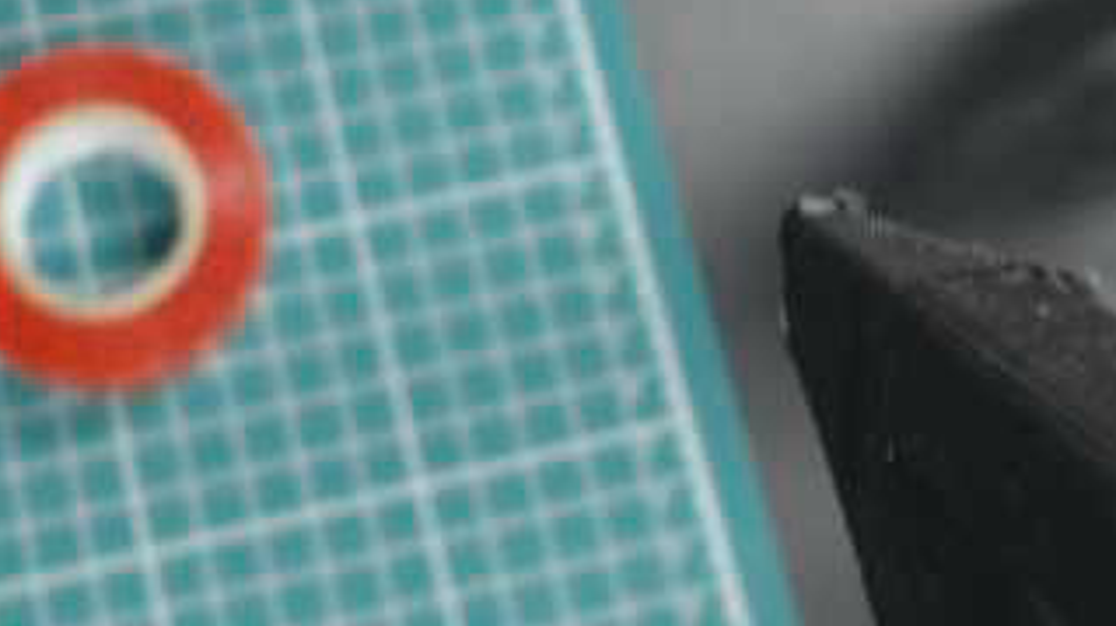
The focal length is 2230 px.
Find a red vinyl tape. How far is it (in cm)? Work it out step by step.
Position in the image: (61, 110)
Edges: (32, 61), (184, 365)
Apparent size = √((184 - 32)² + (365 - 61)²) = 340 px
Physical size ≈ 6.4 cm
Distance from the camera = focal length · physical size / apparent size = 2230 · 6.4 / 340 = 42.0 cm
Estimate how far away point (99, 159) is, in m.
0.418
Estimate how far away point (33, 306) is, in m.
0.394
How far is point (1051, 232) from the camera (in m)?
0.428
